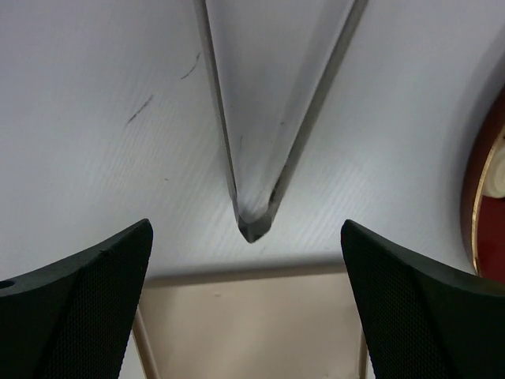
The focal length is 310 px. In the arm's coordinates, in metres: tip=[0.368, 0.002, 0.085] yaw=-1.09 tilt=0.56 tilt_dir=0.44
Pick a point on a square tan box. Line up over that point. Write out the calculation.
Square tan box: at (286, 323)
Going straight down, the gripper lands at: (244, 188)
Error right in the picture ≈ 0.033 m
Error up in the picture ≈ -0.118 m
Picture right, in the arm's axes = (cos(yaw), sin(yaw)) = (cos(-1.09), sin(-1.09)) = (0.462, -0.887)
Picture up, in the arm's axes = (-sin(yaw), cos(yaw)) = (0.887, 0.462)
Move = error right · picture right + error up · picture up = 0.033 · (0.462, -0.887) + (-0.118) · (0.887, 0.462) = (-0.089, -0.084) m
Target = tip + move = (0.368, 0.002) + (-0.089, -0.084) = (0.279, -0.082) m
Length of the move = √((-0.089)² + (-0.084)²) = 0.122 m
Lined up to begin with (within 0.02 m)? 0.122 ≥ 0.02, so no
